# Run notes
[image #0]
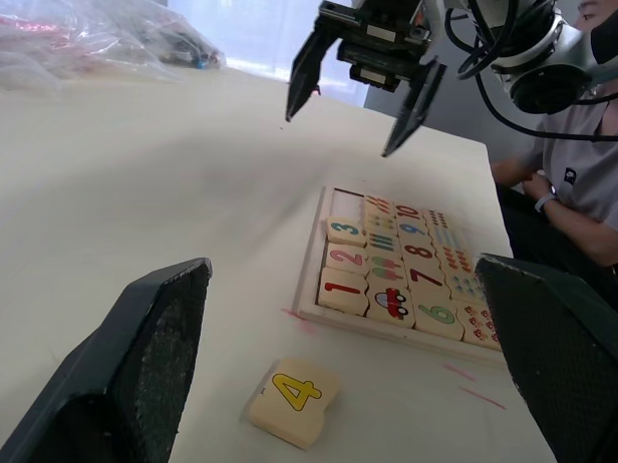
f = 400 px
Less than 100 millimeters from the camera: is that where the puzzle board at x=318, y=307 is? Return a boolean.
false
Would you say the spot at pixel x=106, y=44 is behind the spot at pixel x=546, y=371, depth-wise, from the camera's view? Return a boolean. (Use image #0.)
true
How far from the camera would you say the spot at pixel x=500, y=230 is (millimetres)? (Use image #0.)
385 millimeters
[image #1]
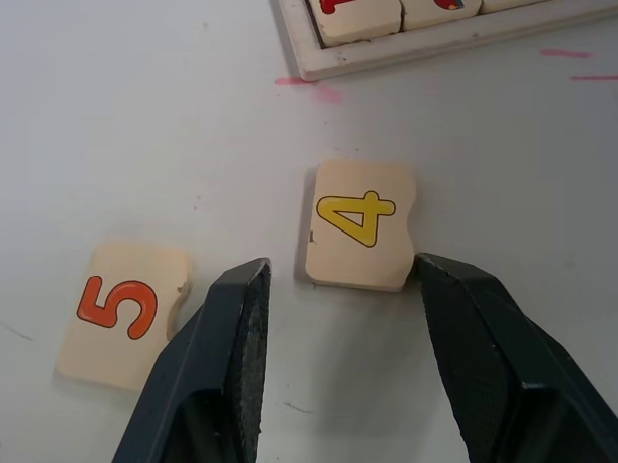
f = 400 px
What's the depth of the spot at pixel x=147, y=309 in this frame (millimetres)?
99 millimeters
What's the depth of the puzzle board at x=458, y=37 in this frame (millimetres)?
127 millimeters
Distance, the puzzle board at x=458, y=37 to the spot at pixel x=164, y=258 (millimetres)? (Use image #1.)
115 millimeters
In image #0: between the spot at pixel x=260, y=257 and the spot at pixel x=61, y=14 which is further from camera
the spot at pixel x=61, y=14
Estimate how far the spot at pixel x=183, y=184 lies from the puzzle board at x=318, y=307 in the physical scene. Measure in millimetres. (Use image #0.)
159 millimeters
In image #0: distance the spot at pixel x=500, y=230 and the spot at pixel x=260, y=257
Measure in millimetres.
259 millimeters
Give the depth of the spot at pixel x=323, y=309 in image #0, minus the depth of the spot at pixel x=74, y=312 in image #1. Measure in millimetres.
112 millimeters
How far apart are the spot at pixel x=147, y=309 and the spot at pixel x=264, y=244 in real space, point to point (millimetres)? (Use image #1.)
34 millimeters
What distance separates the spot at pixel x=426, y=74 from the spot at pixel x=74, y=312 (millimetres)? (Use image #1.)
123 millimeters
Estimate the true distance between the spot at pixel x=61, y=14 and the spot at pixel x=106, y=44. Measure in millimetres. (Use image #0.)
64 millimeters
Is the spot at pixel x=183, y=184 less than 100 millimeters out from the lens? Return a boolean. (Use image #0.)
false
